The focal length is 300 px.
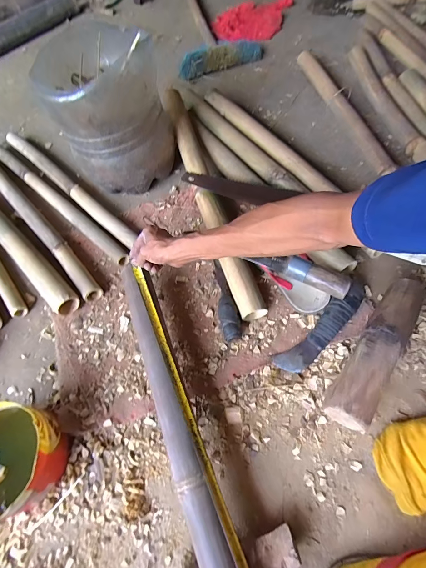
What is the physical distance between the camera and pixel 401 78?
30.26 inches

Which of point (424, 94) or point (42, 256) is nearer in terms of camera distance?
point (42, 256)

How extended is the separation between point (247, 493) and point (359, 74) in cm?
102.7

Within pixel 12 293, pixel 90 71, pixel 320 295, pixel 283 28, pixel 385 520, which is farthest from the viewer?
pixel 283 28

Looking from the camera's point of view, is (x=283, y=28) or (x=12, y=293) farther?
(x=283, y=28)

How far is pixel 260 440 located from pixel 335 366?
0.172m

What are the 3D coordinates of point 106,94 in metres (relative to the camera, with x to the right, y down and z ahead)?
(-0.191, -0.340, 0.538)

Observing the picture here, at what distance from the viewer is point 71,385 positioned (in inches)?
21.03

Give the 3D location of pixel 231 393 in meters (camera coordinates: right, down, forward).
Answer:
(0.031, 0.184, 0.507)

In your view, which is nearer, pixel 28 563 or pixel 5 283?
pixel 28 563

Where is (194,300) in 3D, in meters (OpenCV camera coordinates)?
(-0.036, 0.033, 0.594)

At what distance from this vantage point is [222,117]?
2.633ft

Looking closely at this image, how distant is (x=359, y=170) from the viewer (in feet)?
2.293

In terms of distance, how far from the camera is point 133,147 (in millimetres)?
637

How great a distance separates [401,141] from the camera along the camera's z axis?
0.705 metres

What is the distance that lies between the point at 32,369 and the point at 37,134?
29.21 inches

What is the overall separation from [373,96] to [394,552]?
3.069 feet

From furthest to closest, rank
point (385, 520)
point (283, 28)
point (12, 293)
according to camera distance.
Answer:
point (283, 28) > point (12, 293) > point (385, 520)

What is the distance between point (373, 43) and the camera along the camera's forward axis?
890 mm

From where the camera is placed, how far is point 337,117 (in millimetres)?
768

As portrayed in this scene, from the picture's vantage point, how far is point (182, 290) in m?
0.608

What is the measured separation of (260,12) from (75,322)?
1256 mm

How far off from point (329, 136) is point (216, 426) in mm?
734
